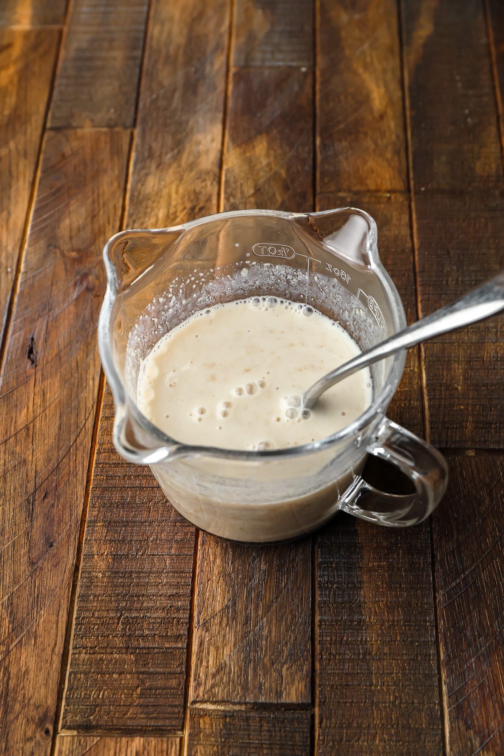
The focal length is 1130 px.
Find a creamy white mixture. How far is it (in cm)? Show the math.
Position in the image: (251, 376)
Endpoints: (137, 385), (368, 371)
Size in the image = √((368 - 137)² + (385 - 371)²) = 231 px
Physical size ≈ 9.8 cm
Distance from the camera = focal length · physical size / size in the image = 1130 · 9.8 / 231 = 47.9 cm
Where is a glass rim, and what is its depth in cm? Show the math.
Position in the image: (245, 453)
Endpoints: (102, 360), (404, 326)
Size in the image = √((404 - 102)² + (360 - 326)²) = 304 px
Physical size ≈ 11.2 cm
Distance from the camera = focal length · physical size / size in the image = 1130 · 11.2 / 304 = 41.6 cm
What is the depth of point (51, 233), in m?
0.578
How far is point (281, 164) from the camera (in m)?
0.596
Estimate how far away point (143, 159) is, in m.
0.603
